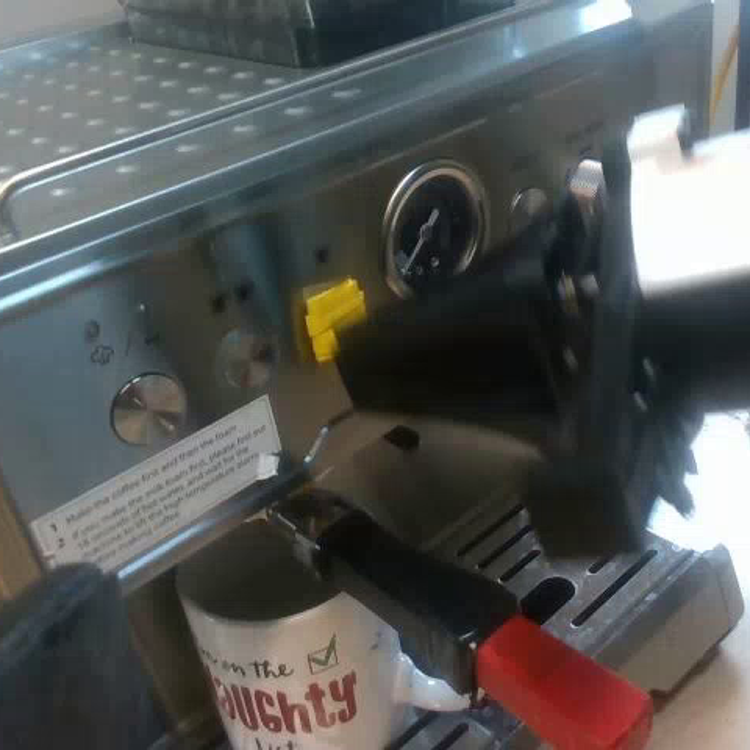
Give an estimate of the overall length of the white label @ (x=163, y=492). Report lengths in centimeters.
6.7 cm
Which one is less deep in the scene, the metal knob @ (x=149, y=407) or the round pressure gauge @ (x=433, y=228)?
the metal knob
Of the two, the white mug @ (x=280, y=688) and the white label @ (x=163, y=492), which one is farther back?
the white mug
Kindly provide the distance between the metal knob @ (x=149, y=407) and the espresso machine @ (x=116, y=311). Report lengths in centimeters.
2.7 cm
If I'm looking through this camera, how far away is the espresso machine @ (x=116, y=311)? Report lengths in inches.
8.7 in
